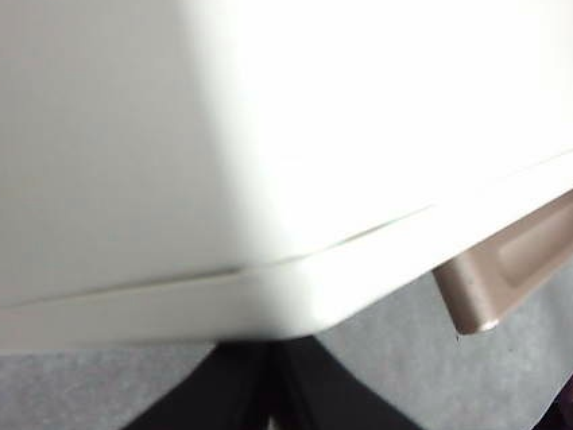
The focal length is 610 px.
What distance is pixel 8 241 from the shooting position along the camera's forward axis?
0.14 m

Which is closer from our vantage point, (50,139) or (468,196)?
(50,139)

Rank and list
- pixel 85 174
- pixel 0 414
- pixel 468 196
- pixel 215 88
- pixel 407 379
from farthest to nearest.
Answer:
pixel 407 379 → pixel 0 414 → pixel 468 196 → pixel 85 174 → pixel 215 88

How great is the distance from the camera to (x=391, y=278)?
0.11 m

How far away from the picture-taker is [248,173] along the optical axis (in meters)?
0.10

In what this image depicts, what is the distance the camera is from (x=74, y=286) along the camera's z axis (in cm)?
12.8

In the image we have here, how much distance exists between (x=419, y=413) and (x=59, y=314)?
1.350 ft

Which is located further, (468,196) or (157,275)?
(468,196)

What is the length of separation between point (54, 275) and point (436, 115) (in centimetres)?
9.0

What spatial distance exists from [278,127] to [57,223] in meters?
0.06

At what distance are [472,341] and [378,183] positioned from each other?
509 mm

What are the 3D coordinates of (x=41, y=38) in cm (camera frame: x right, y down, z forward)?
(-4.7, -3.4, 11.5)

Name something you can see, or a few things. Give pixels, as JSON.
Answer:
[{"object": "beige handle", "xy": [518, 259]}]

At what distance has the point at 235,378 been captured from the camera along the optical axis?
0.10 m

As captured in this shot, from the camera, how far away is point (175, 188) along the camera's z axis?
0.10 metres

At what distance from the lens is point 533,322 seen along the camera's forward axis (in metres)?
0.70

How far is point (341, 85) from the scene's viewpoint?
0.358ft

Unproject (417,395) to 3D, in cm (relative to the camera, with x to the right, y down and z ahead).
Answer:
(10.4, 14.3, 49.5)
